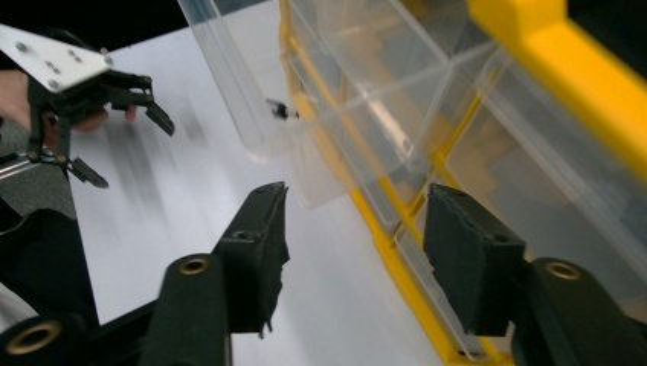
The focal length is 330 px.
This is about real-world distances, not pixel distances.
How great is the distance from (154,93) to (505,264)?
1.751 feet

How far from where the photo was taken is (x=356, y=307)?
1.185 ft

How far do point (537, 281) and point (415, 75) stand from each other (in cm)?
8.4

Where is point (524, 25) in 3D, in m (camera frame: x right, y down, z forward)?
(0.064, -0.050, 0.105)

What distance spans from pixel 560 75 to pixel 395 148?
0.078 metres

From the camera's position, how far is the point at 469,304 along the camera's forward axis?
3.09 inches

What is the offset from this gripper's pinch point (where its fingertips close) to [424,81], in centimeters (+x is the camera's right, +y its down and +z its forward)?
(3.0, -4.5, 1.4)

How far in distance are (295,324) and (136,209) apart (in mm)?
242

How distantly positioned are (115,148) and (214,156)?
0.139 meters

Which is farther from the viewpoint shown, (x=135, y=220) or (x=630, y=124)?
(x=135, y=220)

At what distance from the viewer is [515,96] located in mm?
116

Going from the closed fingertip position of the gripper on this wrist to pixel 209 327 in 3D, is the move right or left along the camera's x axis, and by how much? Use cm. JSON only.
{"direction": "left", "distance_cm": 2.7}

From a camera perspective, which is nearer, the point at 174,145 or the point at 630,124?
the point at 630,124

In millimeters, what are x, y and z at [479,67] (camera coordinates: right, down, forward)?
(60, -44, 126)

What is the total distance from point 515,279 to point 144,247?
0.411 meters

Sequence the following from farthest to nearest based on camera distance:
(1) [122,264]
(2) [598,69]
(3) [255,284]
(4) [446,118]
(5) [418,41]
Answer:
(1) [122,264]
(4) [446,118]
(5) [418,41]
(2) [598,69]
(3) [255,284]

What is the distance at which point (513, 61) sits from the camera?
0.375 feet

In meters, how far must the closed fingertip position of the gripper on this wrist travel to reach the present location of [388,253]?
0.267

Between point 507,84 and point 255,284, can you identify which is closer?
point 255,284

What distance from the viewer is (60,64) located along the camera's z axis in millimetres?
302

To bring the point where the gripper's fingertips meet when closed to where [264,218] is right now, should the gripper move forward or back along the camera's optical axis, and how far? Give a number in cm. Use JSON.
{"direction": "back", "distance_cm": 3.2}

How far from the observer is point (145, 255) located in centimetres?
38.7

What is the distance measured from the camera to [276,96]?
0.478 m

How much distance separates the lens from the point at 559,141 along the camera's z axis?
0.358 feet

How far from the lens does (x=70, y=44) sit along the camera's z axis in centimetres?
32.3

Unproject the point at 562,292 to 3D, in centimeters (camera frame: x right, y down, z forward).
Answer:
(4.4, 2.0, 6.0)

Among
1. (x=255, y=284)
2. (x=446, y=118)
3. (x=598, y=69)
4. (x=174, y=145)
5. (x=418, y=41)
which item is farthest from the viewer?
(x=174, y=145)
